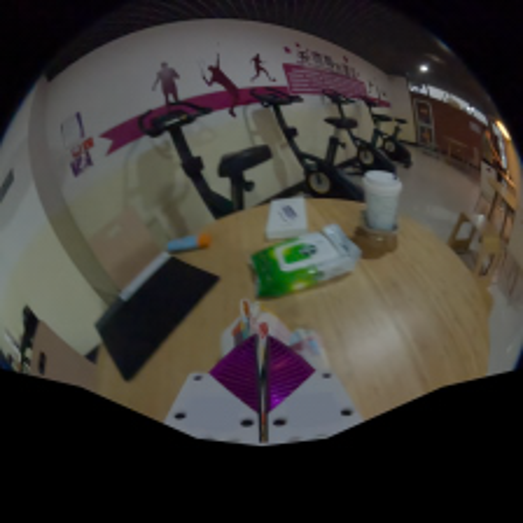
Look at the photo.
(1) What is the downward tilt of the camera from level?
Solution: 39°
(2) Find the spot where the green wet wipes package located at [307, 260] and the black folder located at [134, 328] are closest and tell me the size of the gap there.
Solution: 0.091 metres
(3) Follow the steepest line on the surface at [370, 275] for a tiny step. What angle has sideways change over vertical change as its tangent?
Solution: 90°
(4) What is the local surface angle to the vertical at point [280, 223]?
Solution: 87°
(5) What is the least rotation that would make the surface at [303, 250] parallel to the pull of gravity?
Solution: 88°
